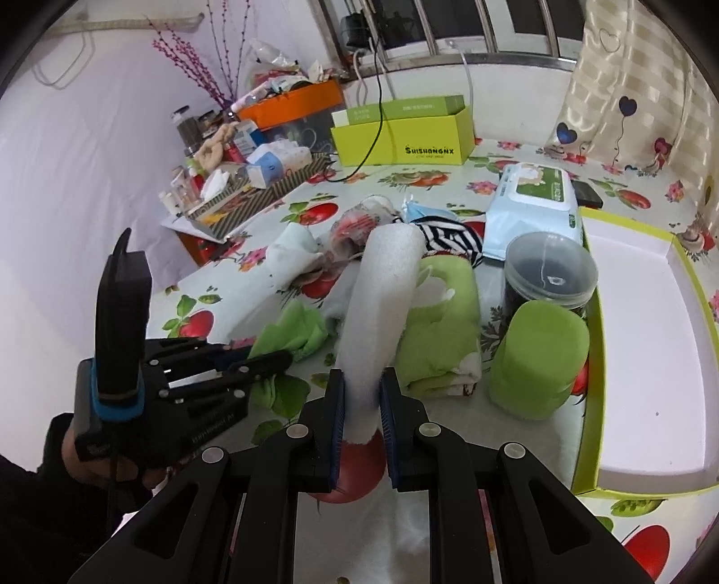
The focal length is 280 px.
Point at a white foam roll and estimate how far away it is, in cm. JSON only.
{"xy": [383, 293], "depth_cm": 11.3}
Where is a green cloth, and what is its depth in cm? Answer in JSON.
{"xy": [543, 349], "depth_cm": 11.4}
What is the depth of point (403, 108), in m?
0.397
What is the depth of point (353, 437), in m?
0.119
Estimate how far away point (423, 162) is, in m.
0.464
